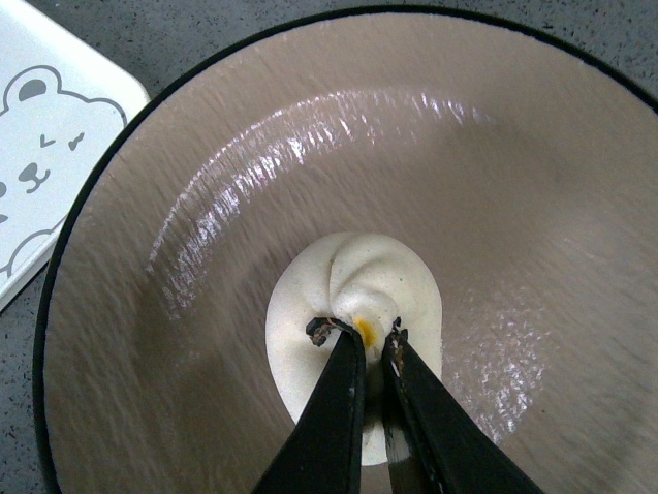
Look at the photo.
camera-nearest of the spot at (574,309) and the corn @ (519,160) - Not found.
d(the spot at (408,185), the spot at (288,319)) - 0.084 meters.
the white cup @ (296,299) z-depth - Not found.
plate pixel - (206,206)
